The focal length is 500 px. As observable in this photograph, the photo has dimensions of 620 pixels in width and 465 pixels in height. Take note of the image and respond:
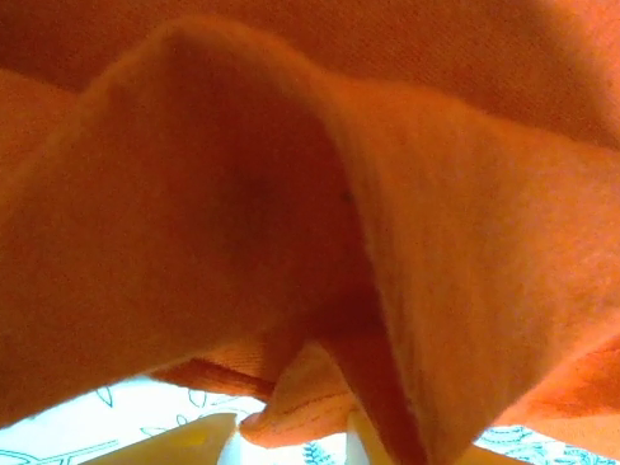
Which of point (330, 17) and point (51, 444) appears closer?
point (330, 17)

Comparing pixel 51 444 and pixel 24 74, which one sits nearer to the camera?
pixel 24 74

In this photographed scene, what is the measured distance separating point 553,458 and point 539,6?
5.71 inches

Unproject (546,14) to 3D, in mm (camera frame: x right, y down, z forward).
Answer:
(34, -32, 74)

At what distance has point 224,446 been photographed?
7.4 cm

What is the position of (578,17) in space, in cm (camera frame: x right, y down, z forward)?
(4.0, -3.2, 7.6)

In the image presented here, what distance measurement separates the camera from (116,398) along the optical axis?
0.313ft

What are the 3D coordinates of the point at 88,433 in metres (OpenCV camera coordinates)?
(-0.046, 0.042, 0.099)

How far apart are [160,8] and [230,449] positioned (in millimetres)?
66

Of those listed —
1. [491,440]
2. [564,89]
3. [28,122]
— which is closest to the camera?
[28,122]

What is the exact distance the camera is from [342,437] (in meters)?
0.123

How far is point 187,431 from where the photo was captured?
0.079m

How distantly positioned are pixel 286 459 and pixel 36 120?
10.1 centimetres

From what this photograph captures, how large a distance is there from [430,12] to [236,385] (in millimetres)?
66

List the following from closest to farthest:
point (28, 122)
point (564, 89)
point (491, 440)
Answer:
point (28, 122) → point (564, 89) → point (491, 440)

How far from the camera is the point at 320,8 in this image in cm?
6.5

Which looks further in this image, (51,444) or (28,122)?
(51,444)

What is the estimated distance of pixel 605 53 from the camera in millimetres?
80

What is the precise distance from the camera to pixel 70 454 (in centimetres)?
10.1

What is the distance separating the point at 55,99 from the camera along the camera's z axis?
0.056 m

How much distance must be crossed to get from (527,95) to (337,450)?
94 mm

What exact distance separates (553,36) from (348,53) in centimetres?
3.2

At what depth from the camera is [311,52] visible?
0.068m
